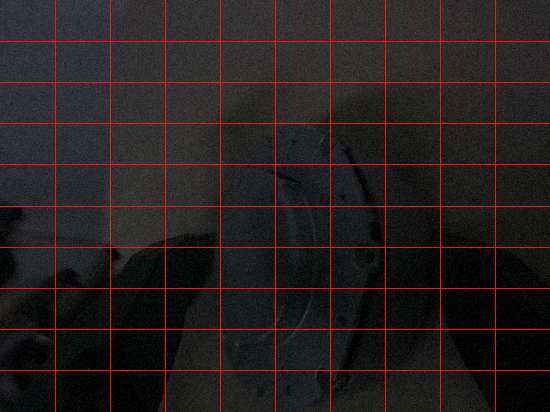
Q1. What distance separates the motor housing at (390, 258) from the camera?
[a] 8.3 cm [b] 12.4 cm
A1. [a]

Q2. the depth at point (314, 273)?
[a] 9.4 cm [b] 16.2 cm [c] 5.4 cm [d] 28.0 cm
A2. [a]

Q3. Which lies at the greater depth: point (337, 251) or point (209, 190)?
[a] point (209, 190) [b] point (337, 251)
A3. [a]

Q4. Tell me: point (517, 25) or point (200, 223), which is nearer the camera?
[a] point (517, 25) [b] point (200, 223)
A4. [a]

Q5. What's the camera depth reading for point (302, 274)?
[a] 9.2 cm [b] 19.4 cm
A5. [a]

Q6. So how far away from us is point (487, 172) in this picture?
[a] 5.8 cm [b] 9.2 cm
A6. [b]

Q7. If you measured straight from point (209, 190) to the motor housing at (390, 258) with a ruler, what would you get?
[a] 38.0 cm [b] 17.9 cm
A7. [b]

